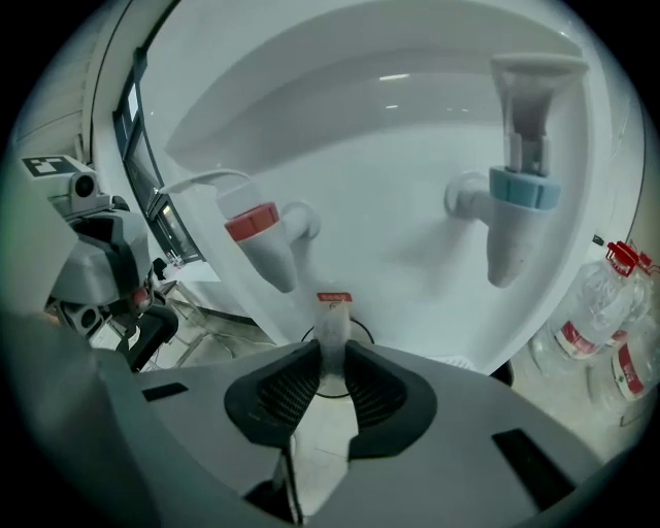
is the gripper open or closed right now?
mostly closed
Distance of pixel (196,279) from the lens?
93.5 cm.
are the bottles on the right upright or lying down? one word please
upright
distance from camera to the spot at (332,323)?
10.8 cm.
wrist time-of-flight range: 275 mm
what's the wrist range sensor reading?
275 mm
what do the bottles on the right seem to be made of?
they look like they're made of clear plastic.
